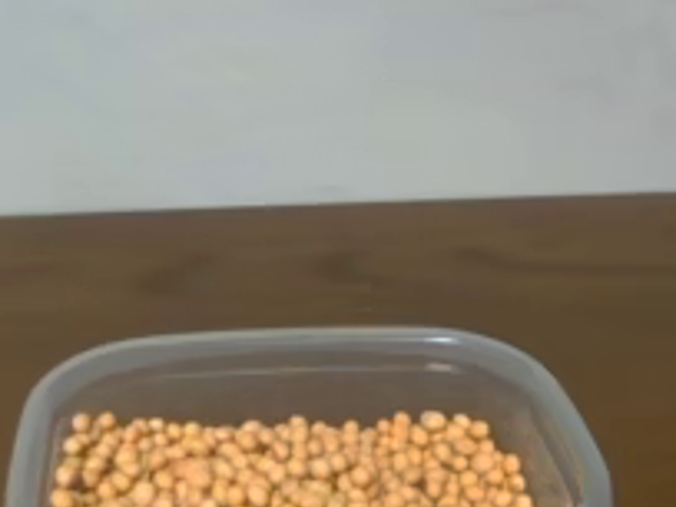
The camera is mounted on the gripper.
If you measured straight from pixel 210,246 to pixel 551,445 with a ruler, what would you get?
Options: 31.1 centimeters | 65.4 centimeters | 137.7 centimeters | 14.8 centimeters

31.1 centimeters

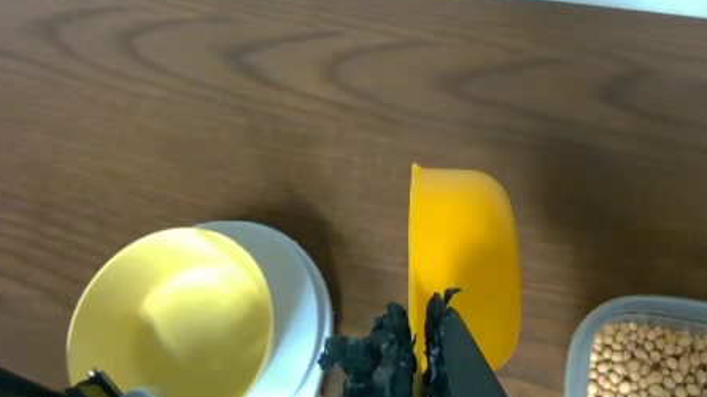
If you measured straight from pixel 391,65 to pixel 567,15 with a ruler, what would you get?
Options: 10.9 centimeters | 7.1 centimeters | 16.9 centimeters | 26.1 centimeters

16.9 centimeters

